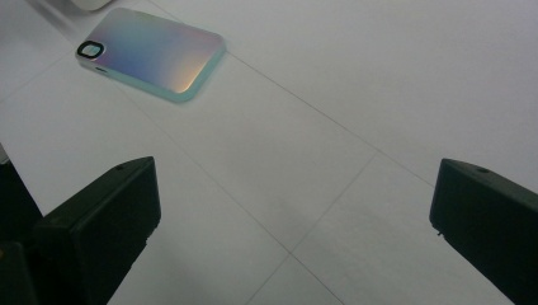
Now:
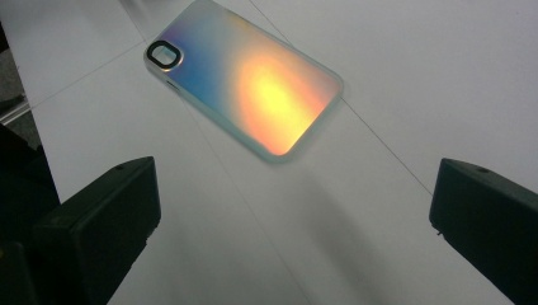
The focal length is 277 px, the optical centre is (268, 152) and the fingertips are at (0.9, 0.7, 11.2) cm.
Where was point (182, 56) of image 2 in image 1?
[104, 48]
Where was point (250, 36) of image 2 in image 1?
[154, 23]
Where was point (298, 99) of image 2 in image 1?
[192, 55]
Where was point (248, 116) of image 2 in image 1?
[157, 73]
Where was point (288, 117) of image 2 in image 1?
[186, 67]
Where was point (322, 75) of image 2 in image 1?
[207, 36]
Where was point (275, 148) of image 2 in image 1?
[178, 88]
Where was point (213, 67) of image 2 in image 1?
[129, 49]
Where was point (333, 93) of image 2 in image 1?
[217, 46]
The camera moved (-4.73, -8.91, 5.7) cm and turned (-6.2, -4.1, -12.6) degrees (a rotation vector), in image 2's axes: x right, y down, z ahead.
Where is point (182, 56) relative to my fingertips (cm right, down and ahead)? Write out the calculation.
Match in image 1: (104, 48)
Lens distortion: small
Corrected for the turn = (104, 48) rotated by (6.2, 4.1, 12.6) degrees = (152, -15)
Parallax in y = -15 - 56 = -71 px
Pixels from centre = -15 - 152 = -167 px
Depth = (focal length * move down - pixels from centre * move ahead) / parallax = (277 * (-8.91) - (-167) * 5.7) / (-71) = (-2468.07 - (-951.9)) / (-71) = -1516.17 / (-71) = 21.4 cm
Right of the camera = (x - centre x) * depth / focal length = (182 - 268) * 21.4 / 277 = -6.6 cm
Down from the camera = (y - centre y) * depth / focal length = (56 - 152) * 21.4 / 277 = -7.4 cm
From the fingertips = (right, down, depth) - fingertips = (-6.6, -7.4, 21.4) - (0.9, 0.7, 11.2) = (-7.5, -8.1, 10.2) cm
Between the fingers? no
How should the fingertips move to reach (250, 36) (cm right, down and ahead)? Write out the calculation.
Match in image 1: (154, 23)
Lens distortion: small
Corrected for the turn = (154, 23) rotated by (6.2, 4.1, 12.6) degrees = (205, -33)
Parallax in y = -33 - 36 = -69 px
Pixels from centre = -33 - 152 = -185 px
Depth = (focal length * move down - pixels from centre * move ahead) / parallax = (277 * (-8.91) - (-185) * 5.7) / (-69) = (-2468.07 - (-1054.5)) / (-69) = -1413.57 / (-69) = 20.5 cm
Right of the camera = (x - centre x) * depth / focal length = (250 - 268) * 20.5 / 277 = -1.3 cm
Down from the camera = (y - centre y) * depth / focal length = (36 - 152) * 20.5 / 277 = -8.6 cm
From the fingertips = (right, down, depth) - fingertips = (-1.3, -8.6, 20.5) - (0.9, 0.7, 11.2) = (-2.2, -9.3, 9.3) cm
Between the fingers? no
